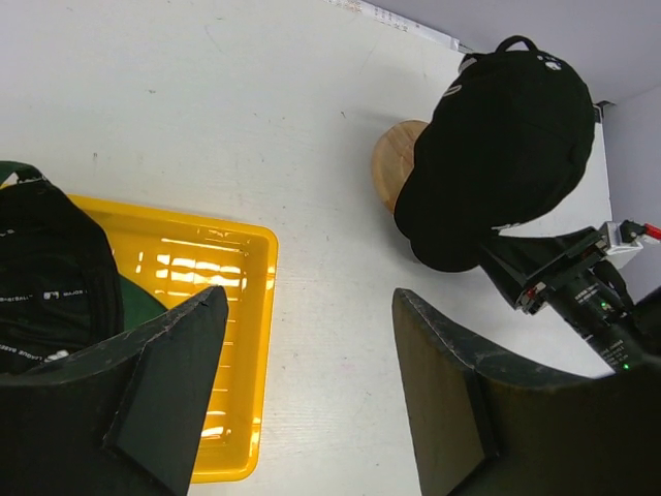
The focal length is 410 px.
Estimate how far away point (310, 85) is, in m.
0.550
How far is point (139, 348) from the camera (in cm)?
8.8
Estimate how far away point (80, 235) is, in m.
0.391
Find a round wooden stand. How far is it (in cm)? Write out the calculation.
Pixel: (395, 171)
Edges: (379, 197), (405, 121)
Size in pixels = √((405 − 379)² + (197 − 121)²) = 80 px
Real size ≈ 11.9 cm
Distance from the camera = focal length × real size / size in pixels = 410 × 11.9 / 80 = 61.0 cm
